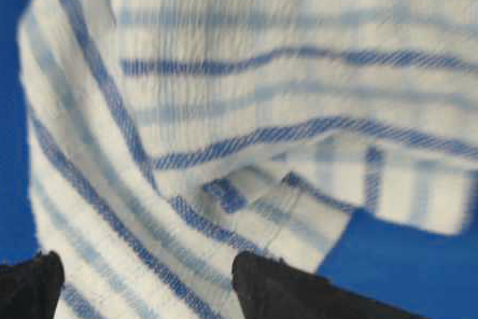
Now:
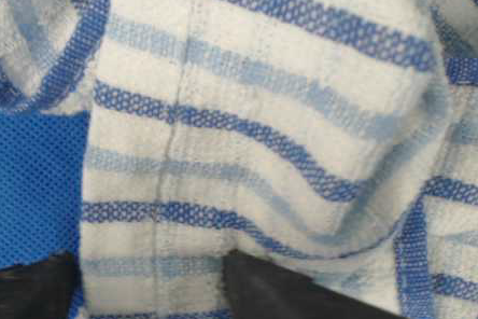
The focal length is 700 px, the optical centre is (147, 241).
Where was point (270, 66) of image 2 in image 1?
out of view
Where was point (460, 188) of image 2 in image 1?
out of view
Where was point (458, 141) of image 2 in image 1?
out of view
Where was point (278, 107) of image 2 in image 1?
out of view
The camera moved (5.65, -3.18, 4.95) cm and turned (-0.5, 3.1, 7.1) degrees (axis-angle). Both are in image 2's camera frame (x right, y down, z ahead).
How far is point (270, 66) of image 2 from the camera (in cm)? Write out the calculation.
In image 1: out of view, so can't triangulate
Estimated depth ≈ 14.5 cm
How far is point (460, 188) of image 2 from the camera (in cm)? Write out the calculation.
In image 1: out of view, so can't triangulate
Estimated depth ≈ 16.2 cm
